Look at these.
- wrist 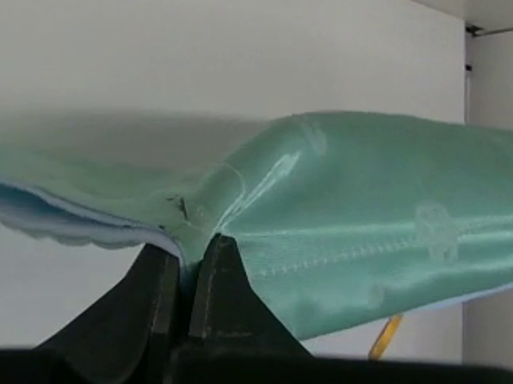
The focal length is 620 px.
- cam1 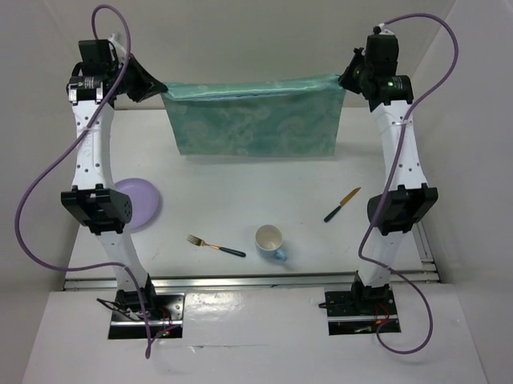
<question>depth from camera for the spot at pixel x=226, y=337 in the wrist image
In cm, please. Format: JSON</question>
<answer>{"result_cm": 8.5}</answer>
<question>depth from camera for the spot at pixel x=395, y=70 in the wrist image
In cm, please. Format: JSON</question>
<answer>{"result_cm": 80.6}</answer>
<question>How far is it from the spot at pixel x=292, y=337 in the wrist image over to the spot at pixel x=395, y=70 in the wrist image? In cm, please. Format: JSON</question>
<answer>{"result_cm": 76.3}</answer>
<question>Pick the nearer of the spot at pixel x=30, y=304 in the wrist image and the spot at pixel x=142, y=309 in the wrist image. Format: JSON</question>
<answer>{"result": "spot at pixel x=142, y=309 in the wrist image"}</answer>
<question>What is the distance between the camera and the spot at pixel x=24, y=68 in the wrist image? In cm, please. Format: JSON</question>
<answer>{"result_cm": 46.4}</answer>
